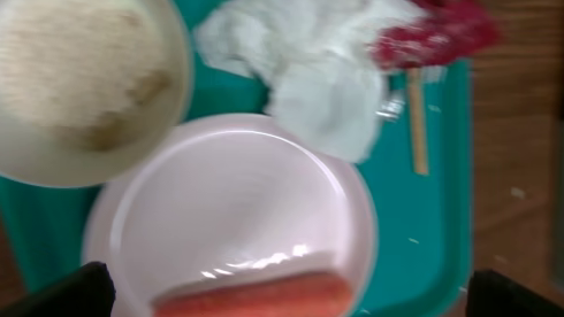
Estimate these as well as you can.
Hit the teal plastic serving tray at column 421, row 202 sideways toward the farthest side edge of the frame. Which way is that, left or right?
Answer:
Left.
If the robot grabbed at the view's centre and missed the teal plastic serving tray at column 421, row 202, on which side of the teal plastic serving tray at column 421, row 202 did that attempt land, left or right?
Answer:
Left.
